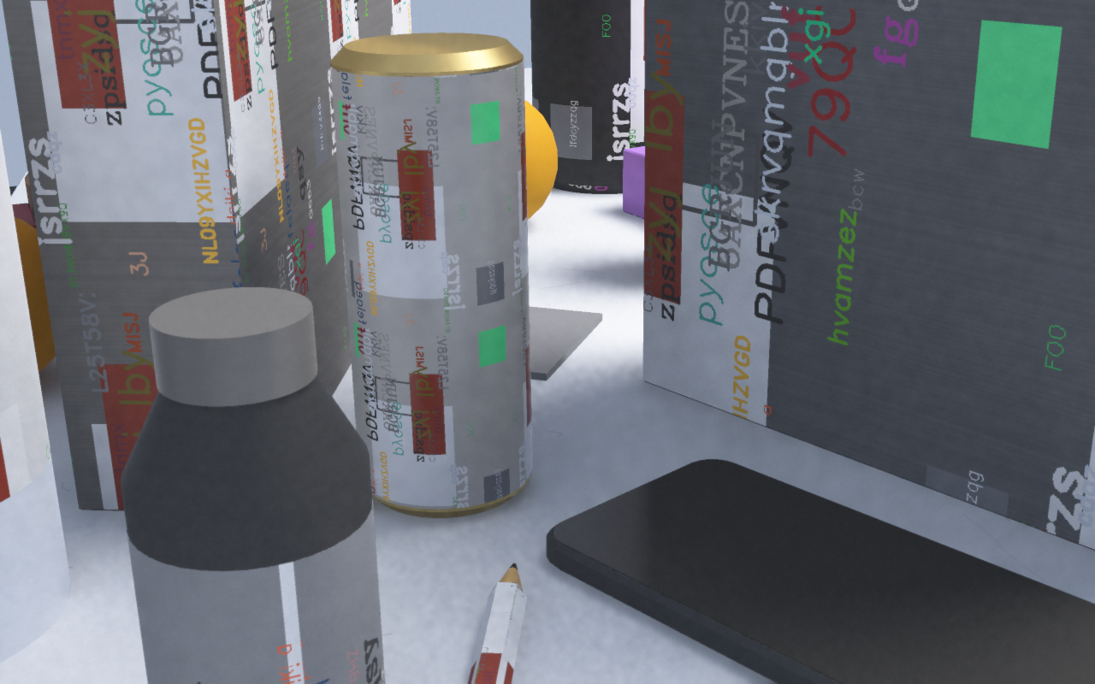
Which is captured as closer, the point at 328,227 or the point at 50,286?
the point at 50,286

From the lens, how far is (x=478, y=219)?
1.185ft

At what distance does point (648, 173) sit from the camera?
0.463 metres

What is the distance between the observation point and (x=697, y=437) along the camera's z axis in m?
0.444

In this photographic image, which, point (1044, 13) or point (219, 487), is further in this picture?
point (1044, 13)

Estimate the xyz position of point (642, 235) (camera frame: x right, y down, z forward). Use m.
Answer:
(0.048, -0.054, 0.677)

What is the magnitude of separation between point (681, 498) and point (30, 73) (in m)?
0.212

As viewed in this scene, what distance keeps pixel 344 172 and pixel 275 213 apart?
47mm

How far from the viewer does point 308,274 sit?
1.459 ft

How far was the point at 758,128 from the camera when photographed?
1.381 ft

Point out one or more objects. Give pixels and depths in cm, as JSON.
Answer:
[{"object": "can", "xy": [436, 266], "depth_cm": 36.2}]

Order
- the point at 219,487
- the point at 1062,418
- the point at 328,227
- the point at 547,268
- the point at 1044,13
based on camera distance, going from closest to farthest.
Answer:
the point at 219,487
the point at 1044,13
the point at 1062,418
the point at 328,227
the point at 547,268

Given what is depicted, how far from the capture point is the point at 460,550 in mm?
374

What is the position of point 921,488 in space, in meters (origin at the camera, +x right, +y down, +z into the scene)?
(0.113, 0.044, 0.406)

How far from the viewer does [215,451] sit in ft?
0.792

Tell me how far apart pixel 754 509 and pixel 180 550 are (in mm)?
183

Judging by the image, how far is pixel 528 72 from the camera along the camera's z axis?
3.894 ft

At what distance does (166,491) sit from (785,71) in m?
0.243
